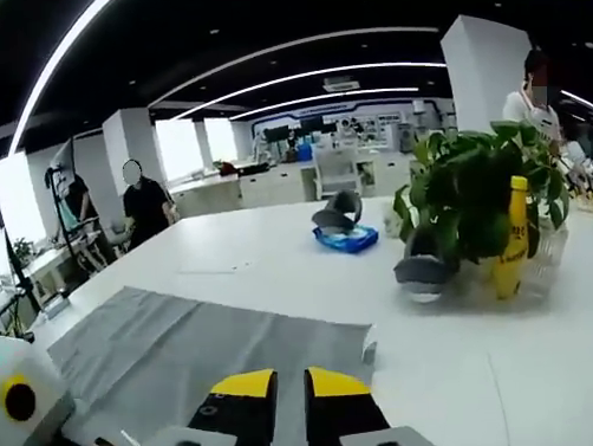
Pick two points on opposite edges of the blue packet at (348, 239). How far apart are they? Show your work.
True span ≈ 15.0 cm
Opposite edges: (319, 241), (377, 238)
Span in the image = √((377 − 319)² + (241 − 238)²) = 58 px
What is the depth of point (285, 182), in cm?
274.4
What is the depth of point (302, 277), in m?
0.530
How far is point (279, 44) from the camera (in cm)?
280.1
